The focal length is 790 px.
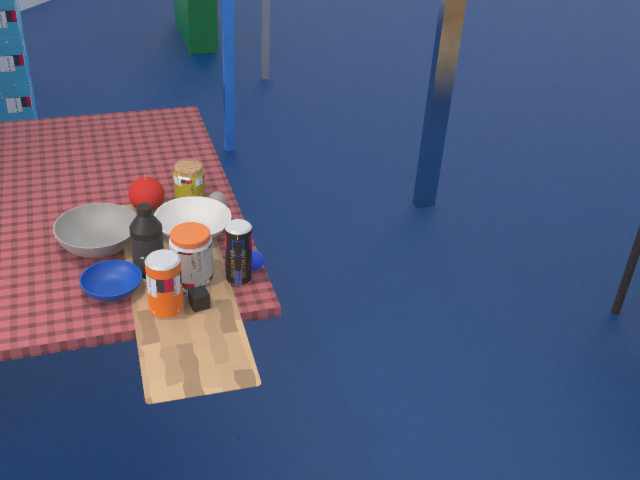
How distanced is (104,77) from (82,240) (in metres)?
2.484

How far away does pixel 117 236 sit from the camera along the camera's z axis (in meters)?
1.728

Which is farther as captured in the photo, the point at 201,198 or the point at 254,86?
the point at 254,86

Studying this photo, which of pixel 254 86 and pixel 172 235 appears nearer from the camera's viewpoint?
pixel 172 235

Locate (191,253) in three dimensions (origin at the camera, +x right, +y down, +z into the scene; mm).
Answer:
(-252, 26, 1543)

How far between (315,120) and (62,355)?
71.08 inches

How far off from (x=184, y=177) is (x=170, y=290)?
1.302 feet

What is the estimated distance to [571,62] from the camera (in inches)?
176.54

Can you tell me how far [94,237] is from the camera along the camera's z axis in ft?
5.652

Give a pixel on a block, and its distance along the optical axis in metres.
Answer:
(199, 298), 1.524 metres

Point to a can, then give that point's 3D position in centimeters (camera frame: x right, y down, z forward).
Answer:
(164, 283), at (-28.9, 8.1, 146.5)

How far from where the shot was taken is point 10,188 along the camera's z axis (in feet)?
6.176

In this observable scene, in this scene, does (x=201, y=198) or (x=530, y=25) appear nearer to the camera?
(x=201, y=198)

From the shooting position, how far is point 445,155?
3473 millimetres

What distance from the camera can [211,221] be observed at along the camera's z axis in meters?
1.794

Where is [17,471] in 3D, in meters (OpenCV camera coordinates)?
(-0.755, 0.577, 1.967)

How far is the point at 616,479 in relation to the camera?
6.695ft

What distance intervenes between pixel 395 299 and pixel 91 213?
3.871 ft

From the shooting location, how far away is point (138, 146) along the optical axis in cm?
208.8
